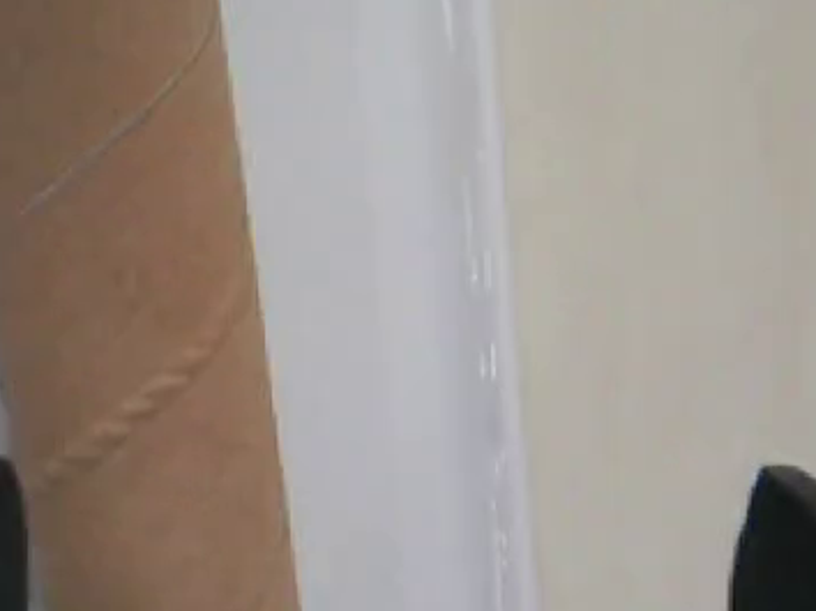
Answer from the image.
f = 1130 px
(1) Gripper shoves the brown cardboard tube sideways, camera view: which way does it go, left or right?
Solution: left
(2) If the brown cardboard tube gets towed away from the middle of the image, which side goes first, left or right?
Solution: left
